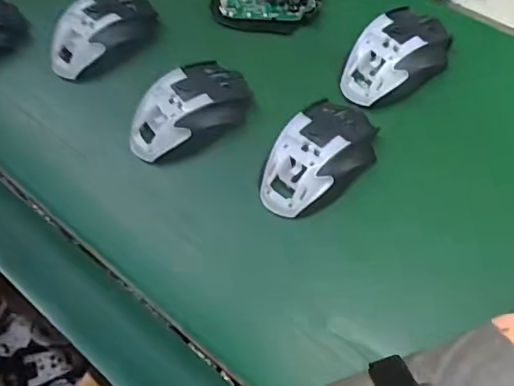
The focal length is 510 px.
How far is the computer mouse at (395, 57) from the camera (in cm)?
46.9
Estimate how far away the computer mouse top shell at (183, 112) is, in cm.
46.4
